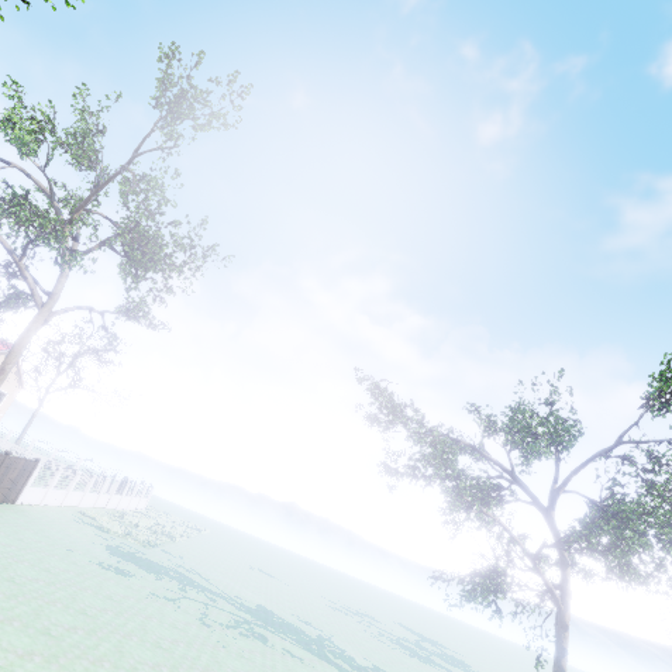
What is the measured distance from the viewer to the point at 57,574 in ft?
54.6

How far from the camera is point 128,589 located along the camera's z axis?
18.6 m

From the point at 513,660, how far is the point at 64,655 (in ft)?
195

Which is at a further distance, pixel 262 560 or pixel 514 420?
pixel 262 560

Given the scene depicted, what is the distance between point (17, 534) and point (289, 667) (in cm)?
1269

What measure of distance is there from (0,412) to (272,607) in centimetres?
3562

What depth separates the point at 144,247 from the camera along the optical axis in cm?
3734

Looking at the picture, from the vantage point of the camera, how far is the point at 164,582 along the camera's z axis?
22.2 metres

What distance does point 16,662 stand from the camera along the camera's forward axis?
389 inches

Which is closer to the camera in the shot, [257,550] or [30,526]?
[30,526]

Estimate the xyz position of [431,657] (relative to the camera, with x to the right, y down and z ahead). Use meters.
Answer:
(6.46, 22.34, 35.07)

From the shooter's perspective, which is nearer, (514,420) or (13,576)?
(13,576)

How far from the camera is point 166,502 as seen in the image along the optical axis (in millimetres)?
79822

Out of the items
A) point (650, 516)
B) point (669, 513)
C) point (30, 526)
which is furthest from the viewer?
point (30, 526)

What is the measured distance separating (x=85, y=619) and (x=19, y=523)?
10912 millimetres

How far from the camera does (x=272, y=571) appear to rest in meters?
45.8

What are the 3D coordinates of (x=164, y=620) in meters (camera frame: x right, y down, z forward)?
(-6.27, 10.01, 16.77)

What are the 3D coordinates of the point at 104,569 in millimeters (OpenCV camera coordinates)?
(-10167, 9984, 19941)

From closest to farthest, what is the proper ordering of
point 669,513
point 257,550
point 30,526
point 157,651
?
point 157,651 < point 669,513 < point 30,526 < point 257,550

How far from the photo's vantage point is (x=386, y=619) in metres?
45.7

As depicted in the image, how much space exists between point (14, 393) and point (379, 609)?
44661mm

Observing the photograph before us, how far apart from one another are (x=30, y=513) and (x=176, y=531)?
21.7 m

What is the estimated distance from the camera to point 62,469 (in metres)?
29.0
